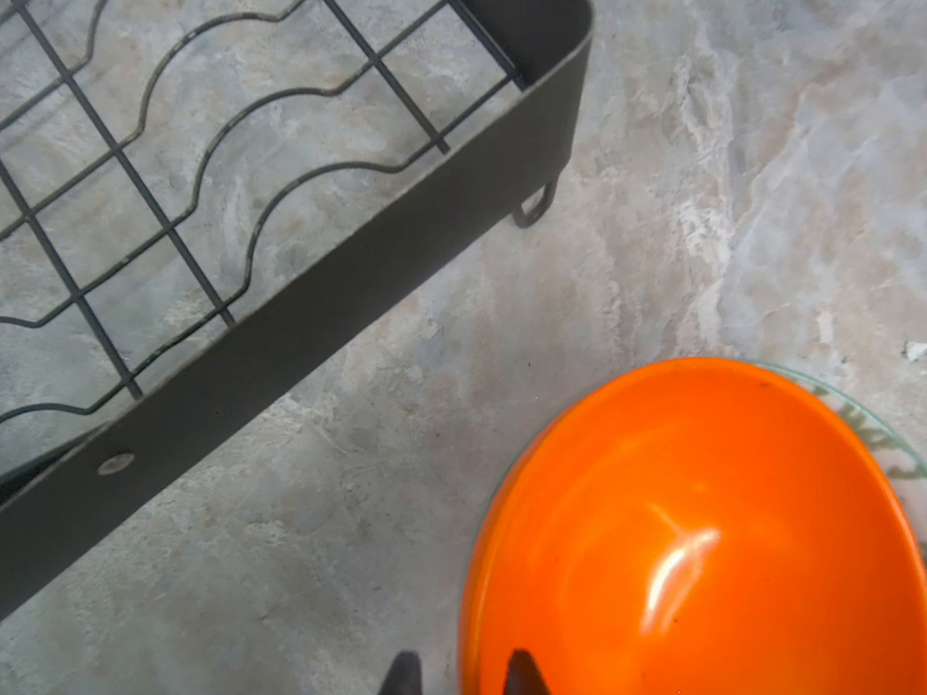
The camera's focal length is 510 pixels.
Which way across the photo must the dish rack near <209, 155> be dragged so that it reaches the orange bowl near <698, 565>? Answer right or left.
right
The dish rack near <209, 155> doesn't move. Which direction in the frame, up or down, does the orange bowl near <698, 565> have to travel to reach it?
up
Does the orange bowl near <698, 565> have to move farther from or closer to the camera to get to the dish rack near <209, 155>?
farther
